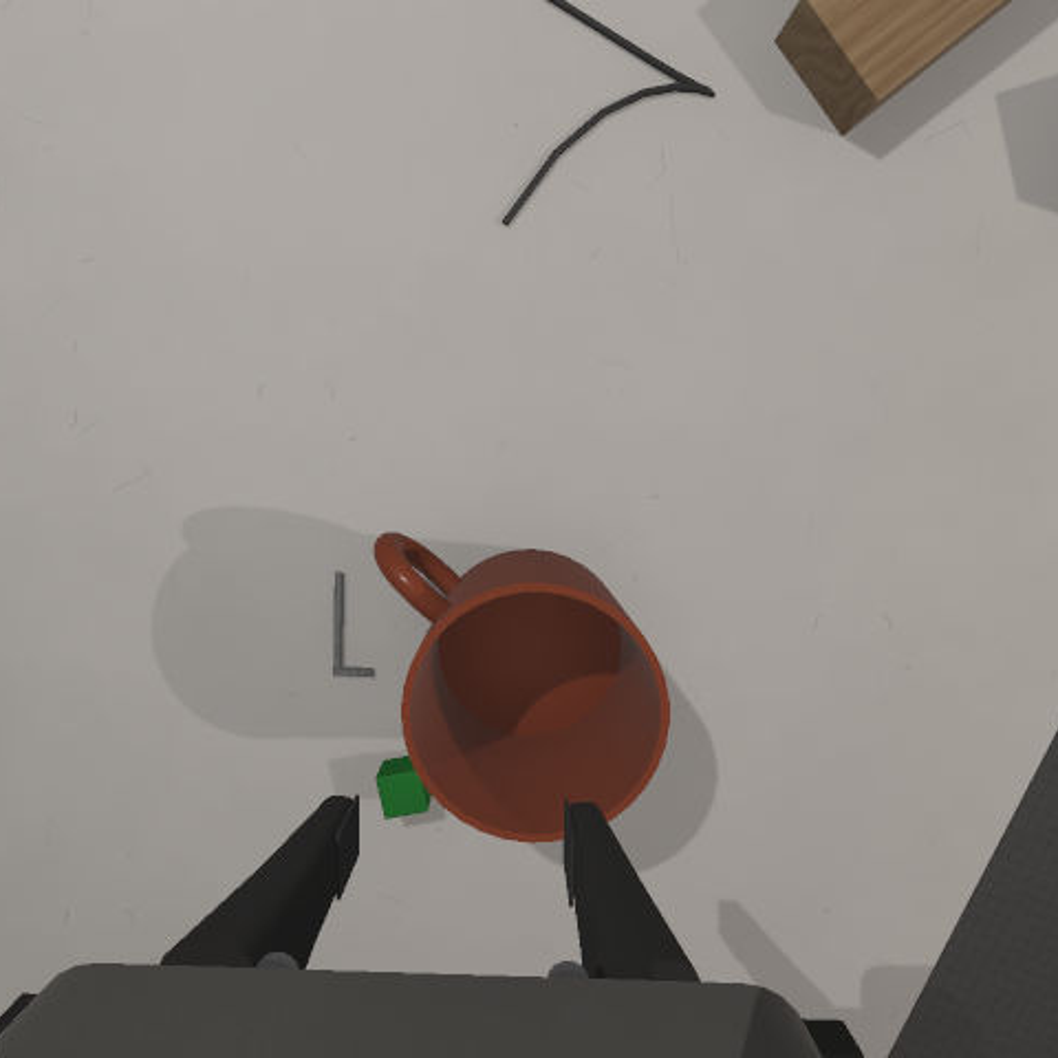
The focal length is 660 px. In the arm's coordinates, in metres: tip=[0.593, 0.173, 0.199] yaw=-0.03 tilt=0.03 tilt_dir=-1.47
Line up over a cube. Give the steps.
Cube: pixel (402, 790)
Spot straight below the gripper: (490, 625)
Offset right in the image ≈ -0.038 m
Offset up in the image ≈ -0.072 m
Image right, in the arm's axes = (cos(yaw), sin(yaw)) = (cos(-0.03), sin(-0.03)) = (1.000, -0.030)
Image up, in the arm's axes = (-sin(yaw), cos(yaw)) = (0.030, 1.000)
Move = offset right × image right + offset up × image up = -0.038 × (1.000, -0.030) + (-0.072) × (0.030, 1.000) = (-0.040, -0.071) m
Target = tip + move = (0.593, 0.173) + (-0.040, -0.071) = (0.553, 0.102) m
Length of the move = √((-0.040)² + (-0.071)²) = 0.081 m
Already lined up (within 0.02 m)? 0.081 ≥ 0.02, so no
